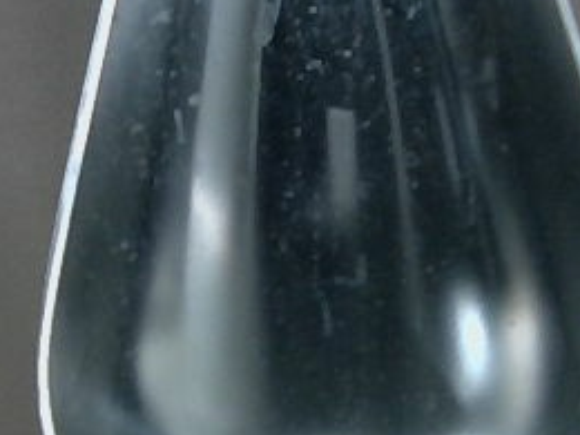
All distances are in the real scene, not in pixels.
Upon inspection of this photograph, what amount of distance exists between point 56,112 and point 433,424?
98mm

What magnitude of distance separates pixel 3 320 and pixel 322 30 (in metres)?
0.087

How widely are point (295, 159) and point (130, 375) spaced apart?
50 mm

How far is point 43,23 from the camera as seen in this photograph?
0.694 feet

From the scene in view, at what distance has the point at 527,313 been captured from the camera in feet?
0.612

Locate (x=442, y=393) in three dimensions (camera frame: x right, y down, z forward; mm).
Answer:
(27, 32, 186)

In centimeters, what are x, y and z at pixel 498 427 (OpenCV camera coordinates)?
(3.7, 3.7, 18.4)

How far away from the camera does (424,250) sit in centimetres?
18.8

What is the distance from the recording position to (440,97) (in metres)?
0.189

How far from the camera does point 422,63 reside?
0.620ft

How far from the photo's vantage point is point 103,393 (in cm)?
18.3

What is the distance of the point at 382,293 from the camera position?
0.614 ft

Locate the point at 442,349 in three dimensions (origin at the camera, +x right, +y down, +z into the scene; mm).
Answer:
(27, 24, 186)

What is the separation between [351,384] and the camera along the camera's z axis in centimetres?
18.6

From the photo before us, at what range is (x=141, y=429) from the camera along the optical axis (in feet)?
0.602
